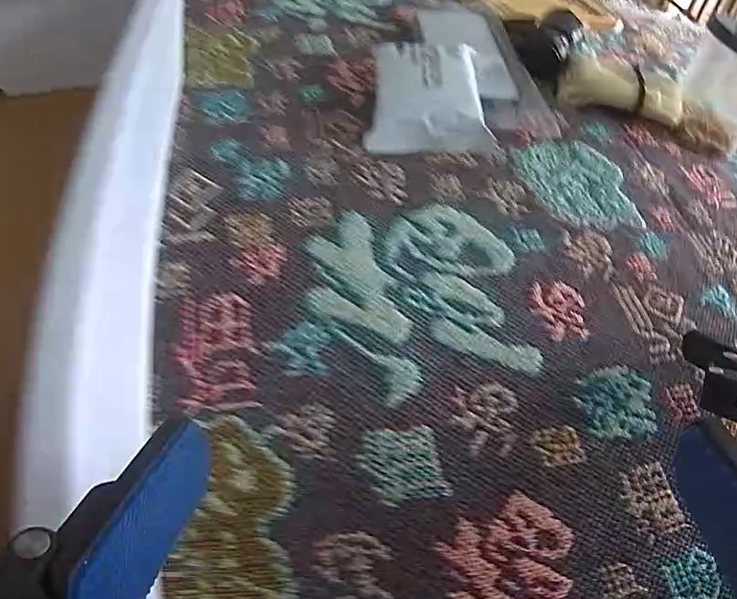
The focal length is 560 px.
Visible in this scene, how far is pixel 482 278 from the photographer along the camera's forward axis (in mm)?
309

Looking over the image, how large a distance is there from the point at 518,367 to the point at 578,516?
0.082 m

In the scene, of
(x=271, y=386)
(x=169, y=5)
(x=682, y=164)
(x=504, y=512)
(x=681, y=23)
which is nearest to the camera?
(x=504, y=512)

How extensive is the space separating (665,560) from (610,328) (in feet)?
0.444

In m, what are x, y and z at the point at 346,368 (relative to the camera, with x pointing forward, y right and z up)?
(0.263, -0.010, -0.032)

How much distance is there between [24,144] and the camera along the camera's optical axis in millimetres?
325

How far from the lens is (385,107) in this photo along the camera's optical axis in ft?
1.204

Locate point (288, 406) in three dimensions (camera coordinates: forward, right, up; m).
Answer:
(0.247, -0.036, -0.048)

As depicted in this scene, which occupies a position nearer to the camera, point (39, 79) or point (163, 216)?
point (163, 216)

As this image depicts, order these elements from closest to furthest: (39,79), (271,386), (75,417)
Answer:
(75,417) < (271,386) < (39,79)

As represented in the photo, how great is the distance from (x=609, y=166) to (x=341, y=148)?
0.204 metres

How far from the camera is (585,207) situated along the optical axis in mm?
361

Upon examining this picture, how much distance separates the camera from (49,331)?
0.146 metres

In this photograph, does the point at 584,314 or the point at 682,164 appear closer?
the point at 584,314

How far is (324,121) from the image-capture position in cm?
37.7

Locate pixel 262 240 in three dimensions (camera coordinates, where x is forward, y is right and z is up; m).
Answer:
(0.304, -0.058, 0.032)

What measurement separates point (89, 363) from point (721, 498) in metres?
0.160

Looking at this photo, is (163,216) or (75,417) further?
(163,216)

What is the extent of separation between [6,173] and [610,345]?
38.8 cm

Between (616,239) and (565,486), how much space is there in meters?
0.182

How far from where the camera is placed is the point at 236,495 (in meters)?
0.219

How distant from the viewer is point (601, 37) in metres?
0.556

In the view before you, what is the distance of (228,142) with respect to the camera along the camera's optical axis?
0.350 metres
